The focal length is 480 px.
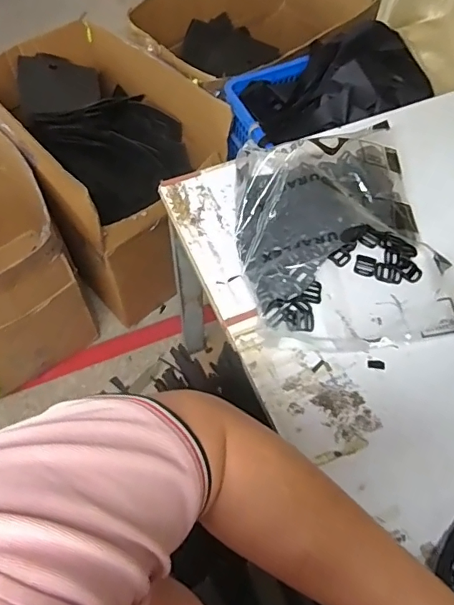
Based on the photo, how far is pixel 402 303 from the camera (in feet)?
2.124

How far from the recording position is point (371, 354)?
2.020ft

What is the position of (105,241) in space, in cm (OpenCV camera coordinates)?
(-27.9, -14.1, 105.7)

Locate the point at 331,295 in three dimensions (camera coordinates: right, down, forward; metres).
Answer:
(0.136, -0.013, 0.654)

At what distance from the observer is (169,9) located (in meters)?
1.363

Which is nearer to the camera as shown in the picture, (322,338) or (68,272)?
(322,338)

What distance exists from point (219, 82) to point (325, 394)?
0.813 metres

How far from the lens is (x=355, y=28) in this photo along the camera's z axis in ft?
3.746

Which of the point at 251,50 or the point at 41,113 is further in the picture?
the point at 251,50

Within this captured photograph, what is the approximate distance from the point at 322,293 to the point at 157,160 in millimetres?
757

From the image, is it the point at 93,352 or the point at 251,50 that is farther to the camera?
the point at 251,50

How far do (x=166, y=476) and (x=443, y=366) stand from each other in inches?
17.04

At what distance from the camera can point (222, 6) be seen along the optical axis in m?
1.457

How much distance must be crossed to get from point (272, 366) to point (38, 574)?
435mm

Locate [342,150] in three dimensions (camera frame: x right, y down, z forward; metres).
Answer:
(0.180, -0.242, 0.749)

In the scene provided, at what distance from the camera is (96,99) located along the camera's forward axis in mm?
1239

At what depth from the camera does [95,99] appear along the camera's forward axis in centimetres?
124.4

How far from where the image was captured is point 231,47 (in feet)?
5.092

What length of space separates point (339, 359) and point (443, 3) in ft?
3.279

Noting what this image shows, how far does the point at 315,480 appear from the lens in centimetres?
33.3

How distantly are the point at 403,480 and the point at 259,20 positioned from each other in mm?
1519

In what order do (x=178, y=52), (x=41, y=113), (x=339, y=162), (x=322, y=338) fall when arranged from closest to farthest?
(x=322, y=338) → (x=339, y=162) → (x=41, y=113) → (x=178, y=52)

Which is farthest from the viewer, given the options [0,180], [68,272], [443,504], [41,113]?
[0,180]
